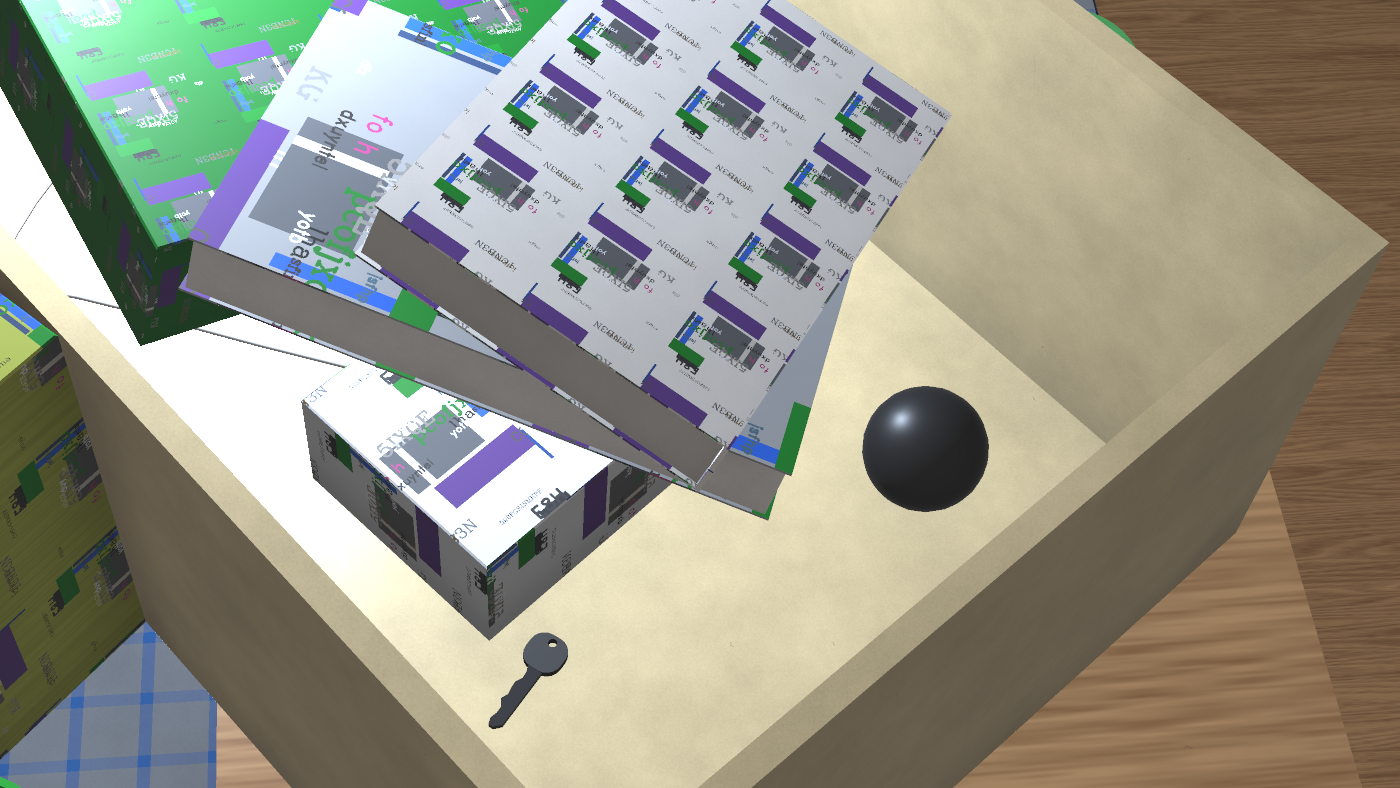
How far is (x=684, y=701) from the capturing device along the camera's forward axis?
3.140ft

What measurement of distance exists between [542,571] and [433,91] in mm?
214

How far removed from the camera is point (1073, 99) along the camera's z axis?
3.016 feet

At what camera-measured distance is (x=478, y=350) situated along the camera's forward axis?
2.651ft

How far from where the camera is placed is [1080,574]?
0.84 metres

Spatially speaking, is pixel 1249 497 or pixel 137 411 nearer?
pixel 137 411

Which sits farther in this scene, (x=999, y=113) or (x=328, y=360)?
(x=328, y=360)

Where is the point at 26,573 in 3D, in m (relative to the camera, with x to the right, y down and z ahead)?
(-0.260, 0.069, 0.858)

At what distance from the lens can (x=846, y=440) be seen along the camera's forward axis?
40.80 inches

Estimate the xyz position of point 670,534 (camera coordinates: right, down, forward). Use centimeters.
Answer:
(-1.3, 6.3, 100.2)

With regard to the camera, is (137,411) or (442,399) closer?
(137,411)

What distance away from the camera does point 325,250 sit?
81.8 centimetres

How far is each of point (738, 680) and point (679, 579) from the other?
55 mm

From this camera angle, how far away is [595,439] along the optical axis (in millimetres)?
828

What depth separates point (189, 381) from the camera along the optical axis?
1.03m

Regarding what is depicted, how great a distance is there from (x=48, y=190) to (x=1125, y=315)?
52.1cm

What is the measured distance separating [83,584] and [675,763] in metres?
0.26
